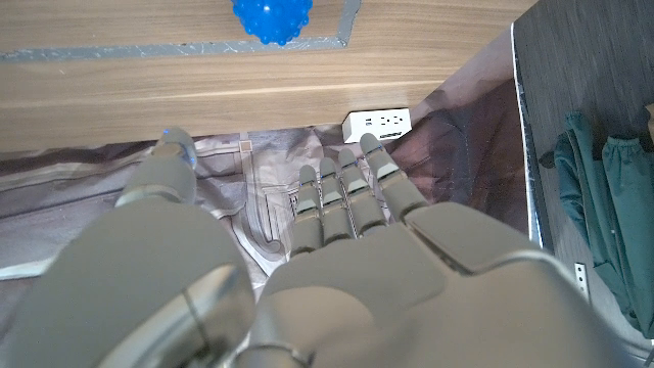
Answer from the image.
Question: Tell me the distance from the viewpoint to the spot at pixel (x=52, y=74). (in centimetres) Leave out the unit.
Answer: 27.1

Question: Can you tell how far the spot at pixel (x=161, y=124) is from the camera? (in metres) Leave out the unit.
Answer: 0.433

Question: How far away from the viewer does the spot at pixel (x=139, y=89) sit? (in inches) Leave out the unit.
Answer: 12.6

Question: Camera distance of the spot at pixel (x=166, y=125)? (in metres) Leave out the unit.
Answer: 0.439

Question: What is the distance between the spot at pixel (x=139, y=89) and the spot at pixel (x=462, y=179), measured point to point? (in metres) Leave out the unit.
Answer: 0.678

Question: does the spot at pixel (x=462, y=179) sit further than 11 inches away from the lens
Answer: Yes.

